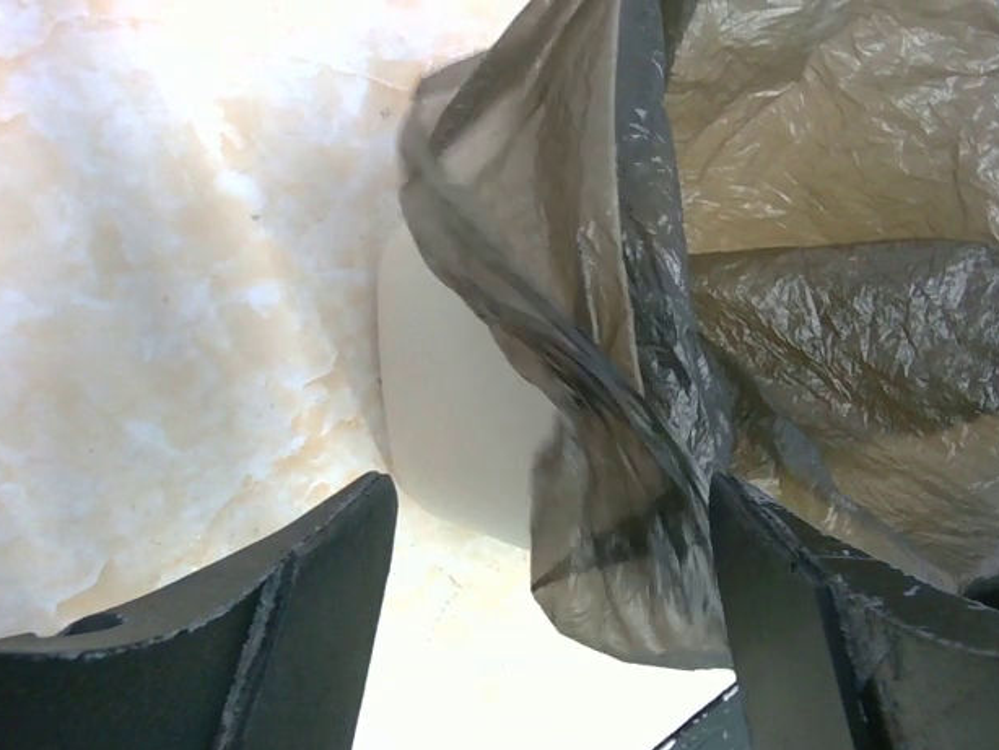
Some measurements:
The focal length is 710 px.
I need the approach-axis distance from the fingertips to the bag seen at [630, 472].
0.8 centimeters more.
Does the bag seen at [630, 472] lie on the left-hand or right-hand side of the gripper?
Right, I think.
